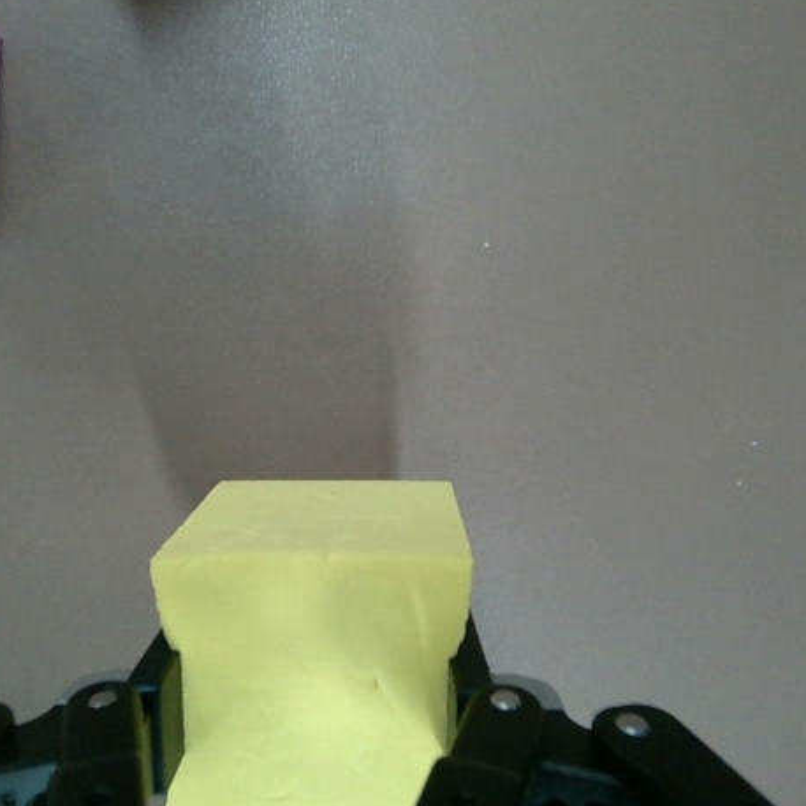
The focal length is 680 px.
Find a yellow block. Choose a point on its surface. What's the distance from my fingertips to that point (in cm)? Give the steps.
Where the fingertips would meet: pixel (321, 663), depth ≈ 16.4 cm
Yellow block: pixel (314, 599), depth ≈ 13.0 cm
Ahead = object depth - fingertip depth = 13.0 - 16.4 = -3.4 cm
Right of the fingertips ≈ 0.1 cm
Down from the fingertips ≈ -2.5 cm
Straight-line distance = √(ahead² + right² + down²) = √((-3.4)² + 0.1² + (-2.5)²) = 4.2 cm
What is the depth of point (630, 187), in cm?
22.4
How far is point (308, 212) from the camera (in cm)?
21.8
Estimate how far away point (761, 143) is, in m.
0.23
